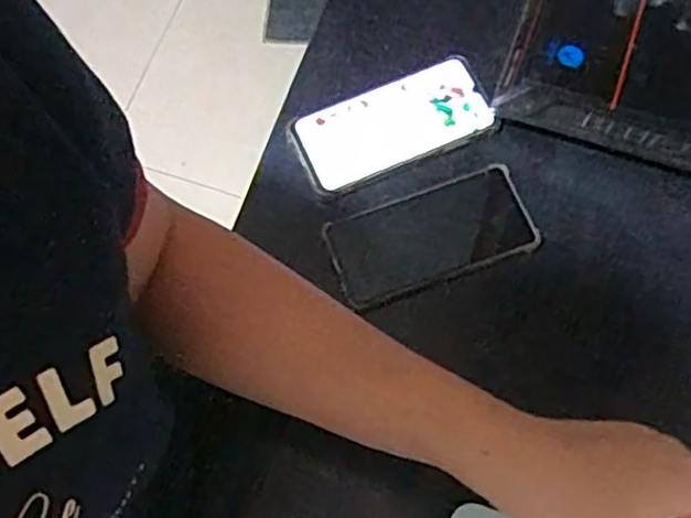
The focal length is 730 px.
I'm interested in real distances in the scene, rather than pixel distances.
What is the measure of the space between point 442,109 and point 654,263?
21.3cm

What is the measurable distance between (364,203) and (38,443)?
15.49 inches

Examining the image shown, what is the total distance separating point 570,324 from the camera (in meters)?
0.582

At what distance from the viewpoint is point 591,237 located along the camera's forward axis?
1.954ft

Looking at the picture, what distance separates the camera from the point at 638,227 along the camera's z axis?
0.598 m

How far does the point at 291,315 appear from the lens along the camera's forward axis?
0.381 metres

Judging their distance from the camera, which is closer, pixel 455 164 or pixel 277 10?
pixel 455 164

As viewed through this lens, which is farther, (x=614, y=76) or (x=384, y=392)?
(x=614, y=76)

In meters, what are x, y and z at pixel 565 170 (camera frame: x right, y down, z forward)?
(0.184, -0.074, 0.613)

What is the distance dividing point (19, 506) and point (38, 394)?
0.119 ft

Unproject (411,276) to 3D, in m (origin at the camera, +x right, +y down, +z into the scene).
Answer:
(0.052, 0.014, 0.578)

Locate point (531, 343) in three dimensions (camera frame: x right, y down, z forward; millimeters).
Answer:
(147, 67, 582)

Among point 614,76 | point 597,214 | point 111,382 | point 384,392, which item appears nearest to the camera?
point 111,382

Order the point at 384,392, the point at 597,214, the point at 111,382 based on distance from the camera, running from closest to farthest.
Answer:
the point at 111,382 → the point at 384,392 → the point at 597,214

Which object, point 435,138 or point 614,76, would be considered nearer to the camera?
point 614,76

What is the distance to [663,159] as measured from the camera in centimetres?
58.1

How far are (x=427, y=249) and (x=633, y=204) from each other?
0.175m

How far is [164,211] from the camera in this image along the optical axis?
1.329ft

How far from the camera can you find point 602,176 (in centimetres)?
61.0

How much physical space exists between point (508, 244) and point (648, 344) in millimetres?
134

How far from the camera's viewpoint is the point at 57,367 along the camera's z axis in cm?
24.4

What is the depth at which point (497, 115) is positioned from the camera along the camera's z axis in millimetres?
606

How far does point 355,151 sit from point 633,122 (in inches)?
8.48
